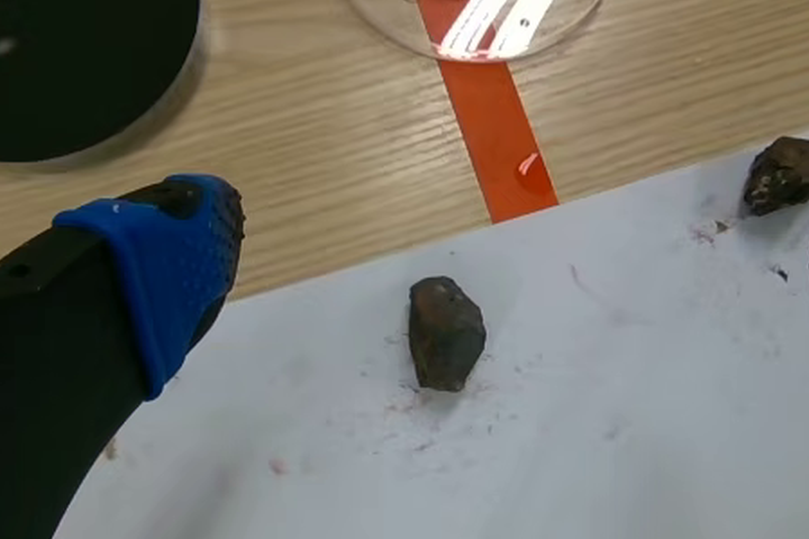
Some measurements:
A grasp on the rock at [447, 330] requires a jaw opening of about 1.9 centimetres.
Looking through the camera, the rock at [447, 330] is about 17.0 centimetres away.
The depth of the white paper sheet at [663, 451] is 18.7 centimetres.
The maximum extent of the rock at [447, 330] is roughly 2.8 centimetres.
